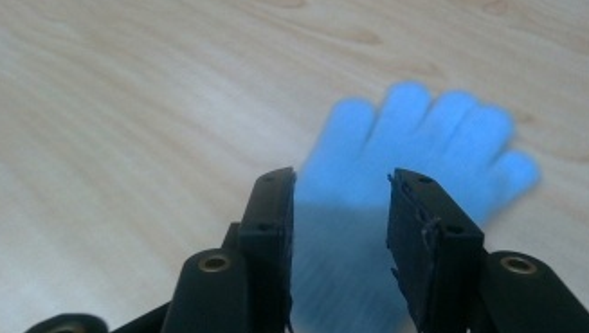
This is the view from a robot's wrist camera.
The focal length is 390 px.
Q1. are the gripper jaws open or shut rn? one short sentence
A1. The gripper jaws are open.

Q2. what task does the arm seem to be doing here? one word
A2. Grasping

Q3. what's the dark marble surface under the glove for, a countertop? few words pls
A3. It's light wood-grain, not dark marble

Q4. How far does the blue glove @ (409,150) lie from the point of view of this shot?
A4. 16.6 centimetres

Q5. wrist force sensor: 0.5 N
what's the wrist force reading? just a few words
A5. 0.5 N

